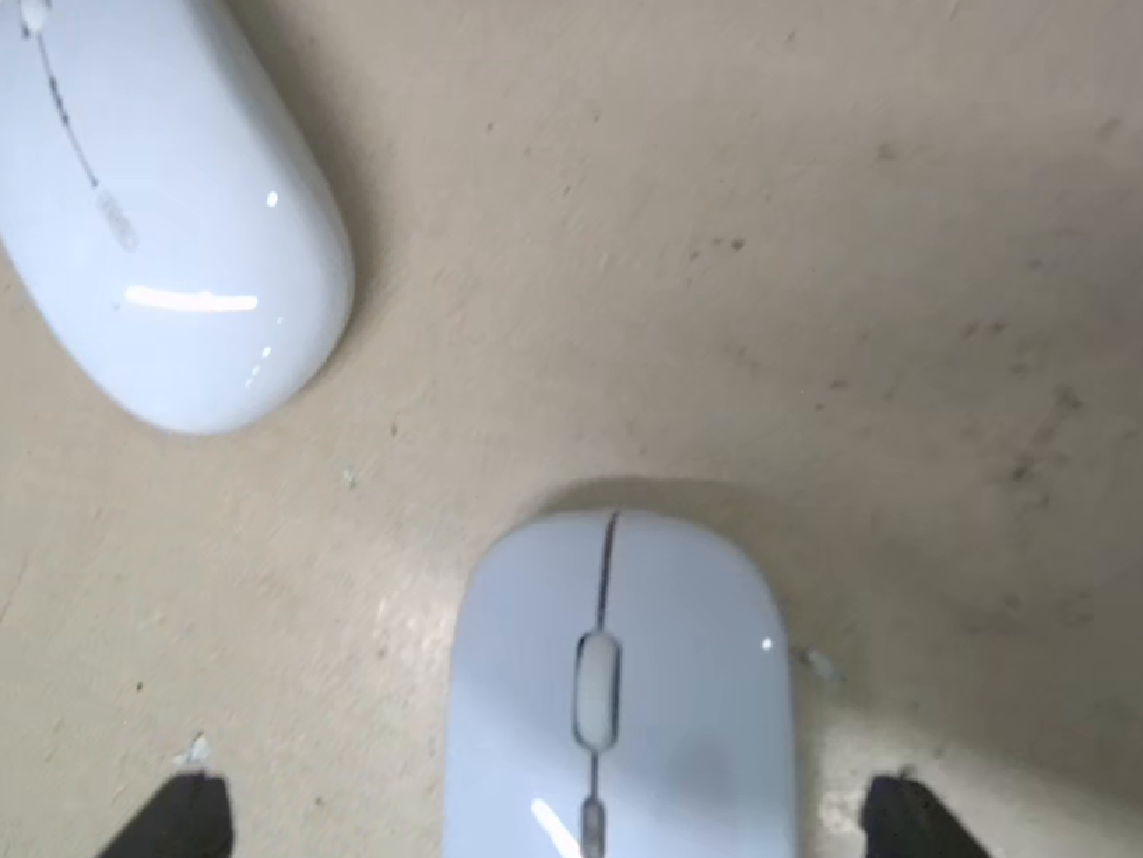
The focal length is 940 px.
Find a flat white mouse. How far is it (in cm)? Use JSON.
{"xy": [618, 826], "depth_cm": 13.9}
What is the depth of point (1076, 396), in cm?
14.2
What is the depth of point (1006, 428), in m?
0.14
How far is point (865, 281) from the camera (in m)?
0.15
